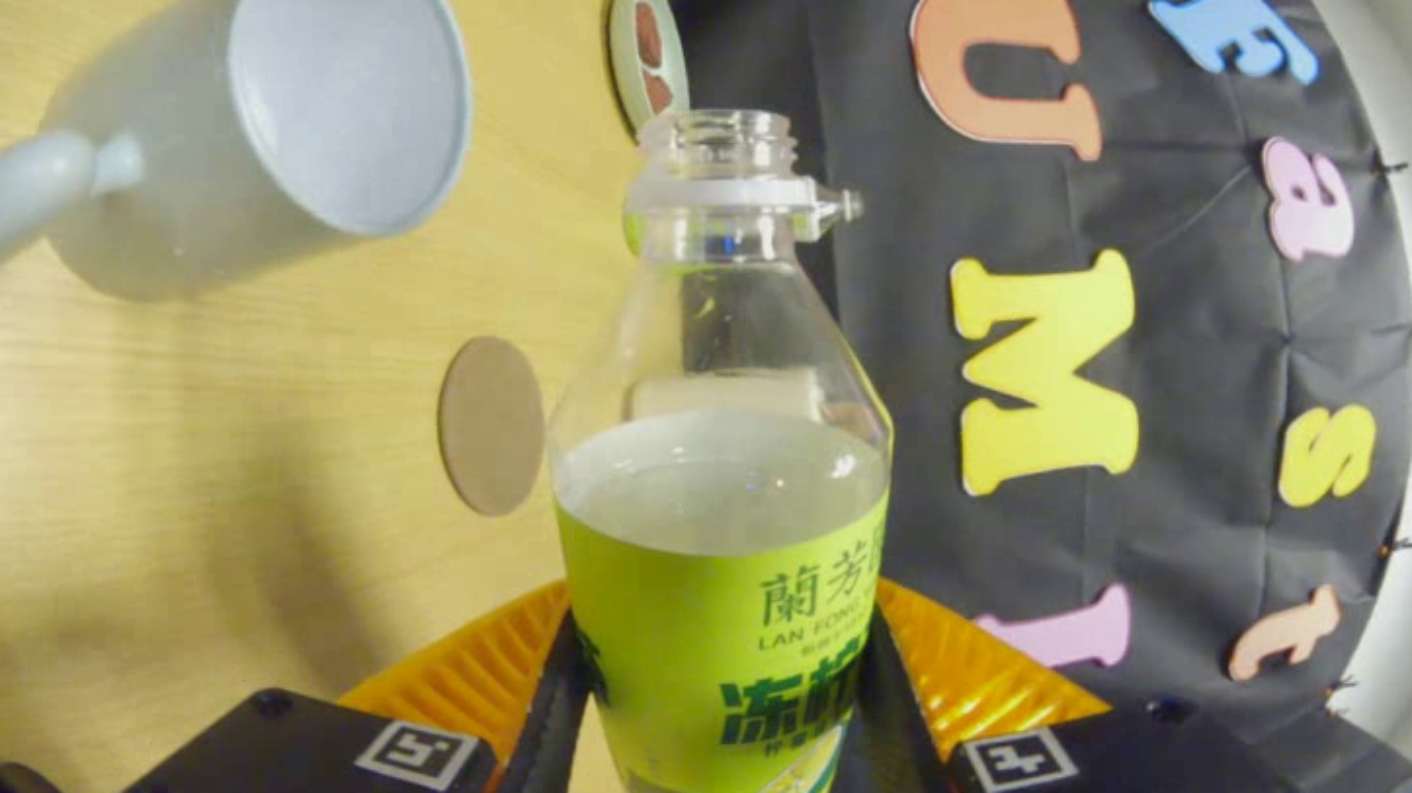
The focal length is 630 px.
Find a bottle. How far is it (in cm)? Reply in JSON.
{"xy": [719, 422], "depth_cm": 9.8}
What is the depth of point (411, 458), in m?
0.278
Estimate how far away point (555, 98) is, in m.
0.487
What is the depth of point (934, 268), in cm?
74.1
